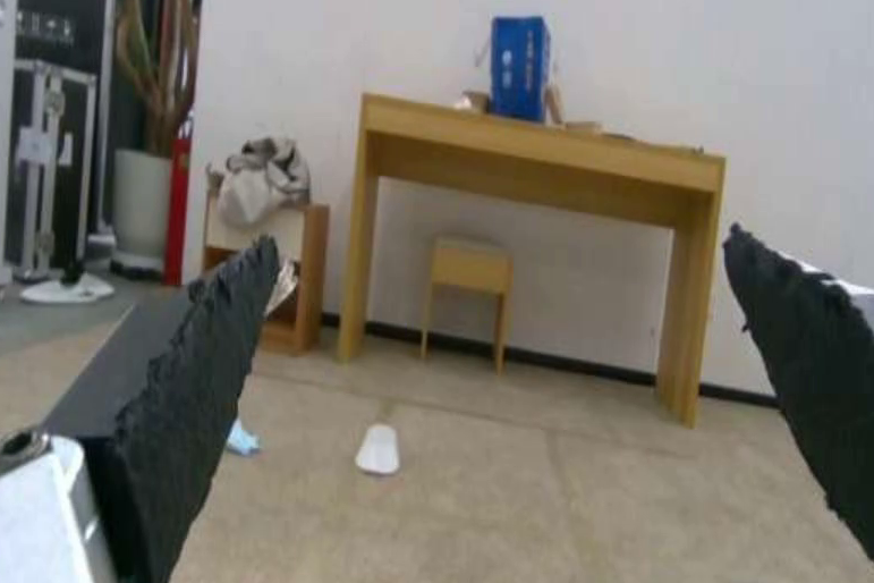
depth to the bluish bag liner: 7 feet
